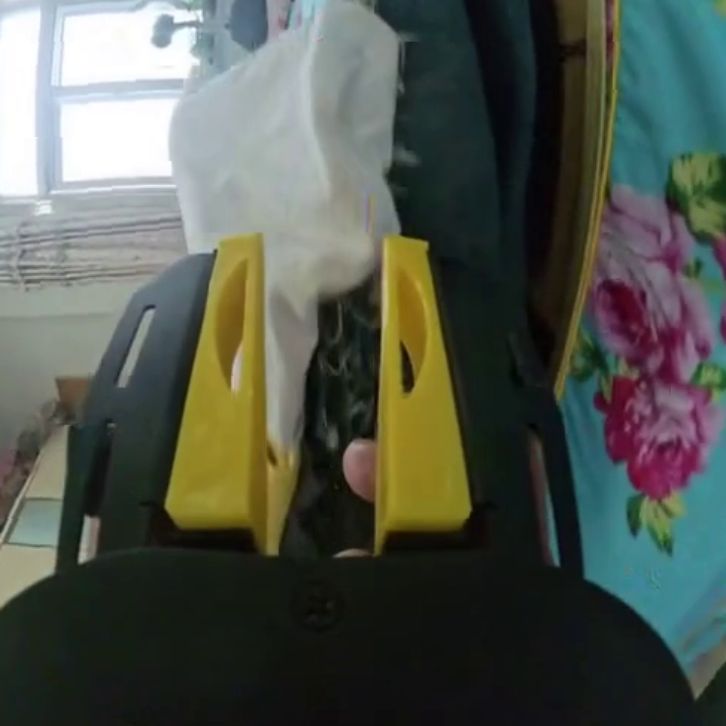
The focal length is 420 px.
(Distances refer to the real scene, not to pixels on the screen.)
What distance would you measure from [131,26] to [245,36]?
1.63 m

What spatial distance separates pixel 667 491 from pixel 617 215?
0.23 meters

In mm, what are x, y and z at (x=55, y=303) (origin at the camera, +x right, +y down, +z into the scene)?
(-2517, -410, 2899)

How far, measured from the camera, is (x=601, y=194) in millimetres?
317

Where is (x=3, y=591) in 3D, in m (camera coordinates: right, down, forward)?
(-2.084, 1.479, 1.801)

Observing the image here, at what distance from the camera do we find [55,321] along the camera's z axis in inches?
119.47

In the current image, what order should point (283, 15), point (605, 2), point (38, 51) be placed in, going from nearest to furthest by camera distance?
point (605, 2)
point (283, 15)
point (38, 51)

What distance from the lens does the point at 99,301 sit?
3.04 metres

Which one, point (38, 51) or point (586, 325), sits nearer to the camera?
point (586, 325)

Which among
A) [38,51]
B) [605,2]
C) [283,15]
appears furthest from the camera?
[38,51]

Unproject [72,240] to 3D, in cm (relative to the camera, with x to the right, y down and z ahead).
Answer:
(-218.3, -85.2, 262.4)

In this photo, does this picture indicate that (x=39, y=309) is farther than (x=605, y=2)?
Yes

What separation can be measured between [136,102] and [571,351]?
3.55m

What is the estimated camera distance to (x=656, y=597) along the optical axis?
30.7 cm

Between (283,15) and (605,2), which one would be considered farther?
(283,15)

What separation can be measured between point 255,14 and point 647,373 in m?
2.20

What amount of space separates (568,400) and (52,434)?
402.6cm

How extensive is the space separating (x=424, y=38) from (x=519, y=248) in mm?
184

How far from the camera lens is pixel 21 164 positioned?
2.45m

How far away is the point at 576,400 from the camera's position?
0.39m

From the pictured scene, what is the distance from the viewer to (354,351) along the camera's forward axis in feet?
1.07

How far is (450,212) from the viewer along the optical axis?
0.885 ft

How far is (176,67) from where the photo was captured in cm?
254.0
